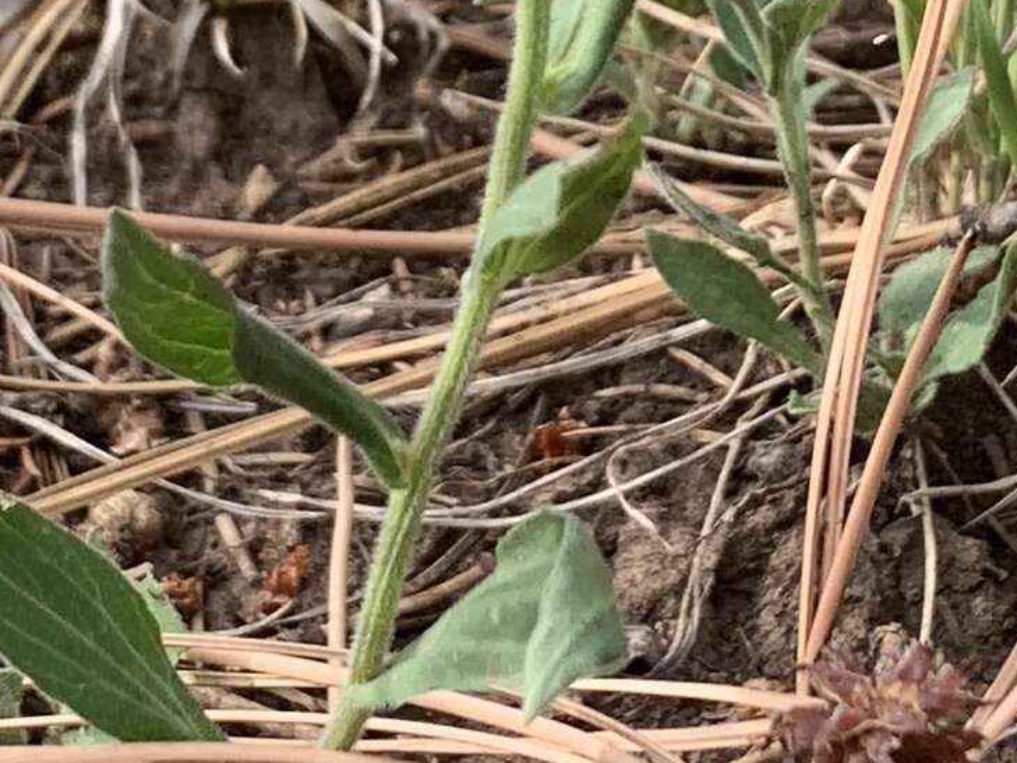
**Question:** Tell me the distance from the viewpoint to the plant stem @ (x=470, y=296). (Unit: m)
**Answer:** approximately 0.31 meters

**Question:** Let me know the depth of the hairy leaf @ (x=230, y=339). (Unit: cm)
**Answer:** approximately 30 centimeters

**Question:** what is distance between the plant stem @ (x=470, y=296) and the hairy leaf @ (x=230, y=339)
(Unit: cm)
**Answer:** approximately 2 centimeters

